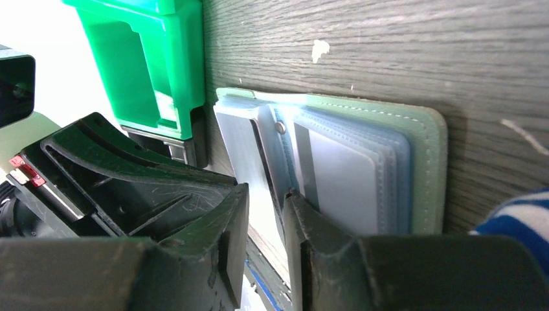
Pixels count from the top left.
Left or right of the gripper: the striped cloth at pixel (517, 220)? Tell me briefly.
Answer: From what I can see, right.
